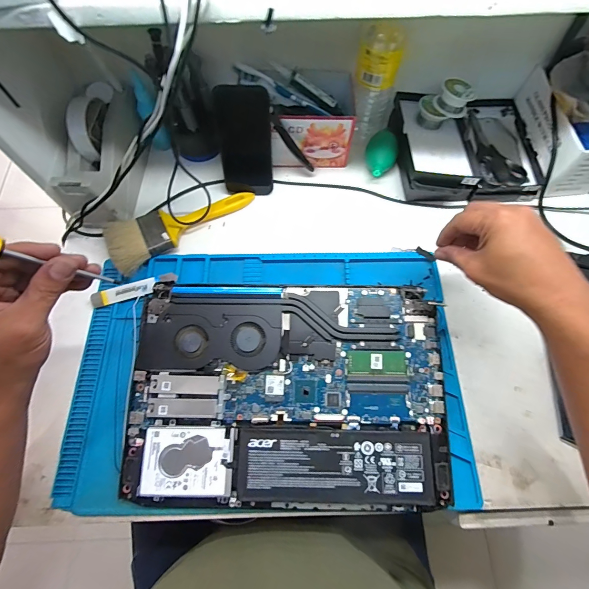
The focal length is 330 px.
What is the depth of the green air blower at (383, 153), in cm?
52.1
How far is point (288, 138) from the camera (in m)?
0.476
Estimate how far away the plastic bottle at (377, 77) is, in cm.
49.4
